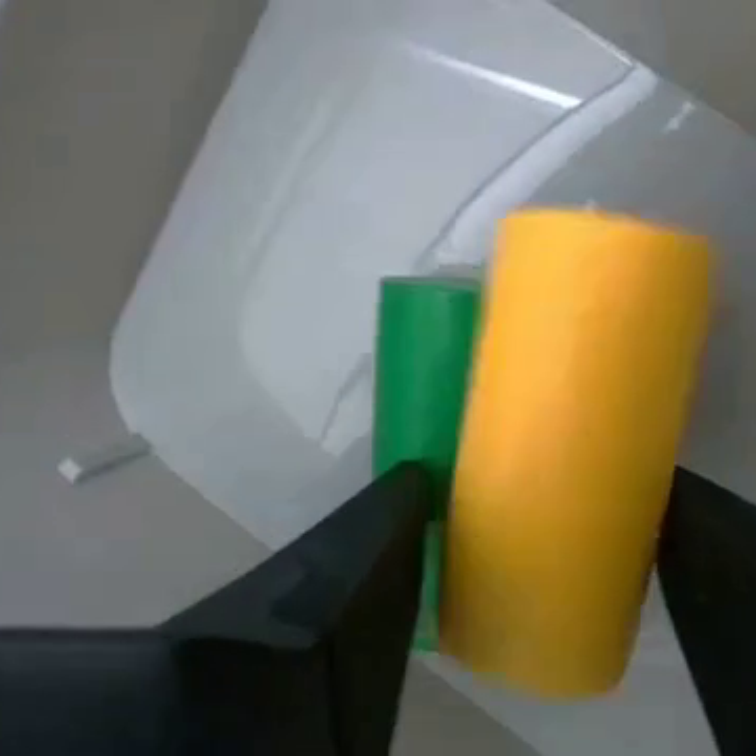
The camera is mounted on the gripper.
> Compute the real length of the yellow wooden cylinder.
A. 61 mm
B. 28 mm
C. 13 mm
A. 61 mm
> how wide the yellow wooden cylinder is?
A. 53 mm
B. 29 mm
B. 29 mm
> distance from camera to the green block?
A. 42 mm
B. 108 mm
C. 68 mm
B. 108 mm
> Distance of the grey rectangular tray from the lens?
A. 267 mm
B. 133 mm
B. 133 mm
